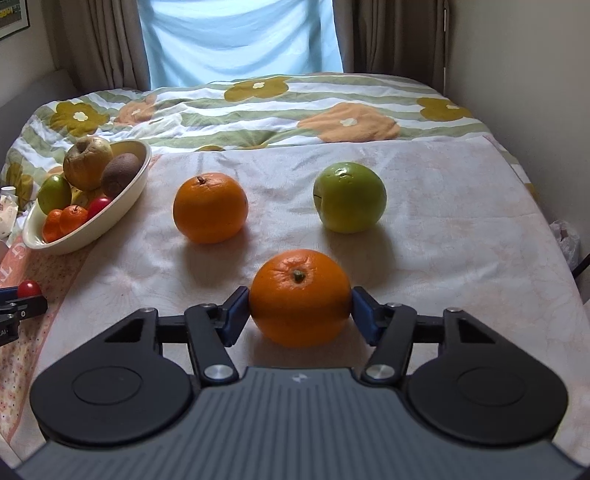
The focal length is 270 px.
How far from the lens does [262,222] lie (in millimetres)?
227

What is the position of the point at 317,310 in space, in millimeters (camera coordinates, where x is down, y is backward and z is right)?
(37, -119, 9)

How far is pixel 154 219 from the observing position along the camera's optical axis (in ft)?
0.786

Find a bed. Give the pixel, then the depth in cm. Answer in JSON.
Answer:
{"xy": [258, 111], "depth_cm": 84.4}

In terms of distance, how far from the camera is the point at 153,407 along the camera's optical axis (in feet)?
0.128

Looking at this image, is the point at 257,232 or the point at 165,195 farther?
the point at 165,195

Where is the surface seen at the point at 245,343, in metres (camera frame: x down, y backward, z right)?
(0.071, -0.155, -0.032)

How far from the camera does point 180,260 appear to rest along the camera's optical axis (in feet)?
0.671

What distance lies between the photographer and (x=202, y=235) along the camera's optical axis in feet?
0.644

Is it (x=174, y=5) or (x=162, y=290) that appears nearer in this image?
(x=162, y=290)

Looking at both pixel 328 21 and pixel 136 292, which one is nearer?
pixel 136 292

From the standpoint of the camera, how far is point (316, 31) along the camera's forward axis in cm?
121.3

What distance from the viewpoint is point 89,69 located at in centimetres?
105.9

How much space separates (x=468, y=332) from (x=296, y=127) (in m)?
0.746

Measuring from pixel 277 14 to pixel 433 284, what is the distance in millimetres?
1523

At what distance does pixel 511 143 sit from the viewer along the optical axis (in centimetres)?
72.2

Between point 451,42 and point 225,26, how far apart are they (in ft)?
3.834

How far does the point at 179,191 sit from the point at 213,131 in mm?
675
